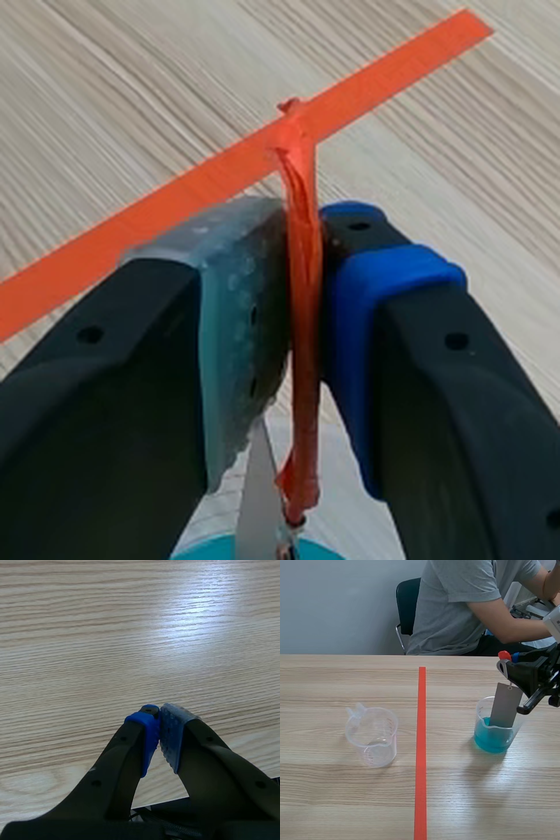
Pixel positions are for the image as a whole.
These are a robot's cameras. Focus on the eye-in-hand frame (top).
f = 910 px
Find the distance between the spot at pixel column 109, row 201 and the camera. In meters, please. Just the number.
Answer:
0.344
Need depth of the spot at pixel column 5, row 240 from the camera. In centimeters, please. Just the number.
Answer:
33.2
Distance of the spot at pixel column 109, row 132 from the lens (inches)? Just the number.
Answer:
14.3
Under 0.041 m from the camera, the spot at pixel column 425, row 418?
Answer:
no
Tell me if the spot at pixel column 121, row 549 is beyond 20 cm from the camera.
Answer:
no
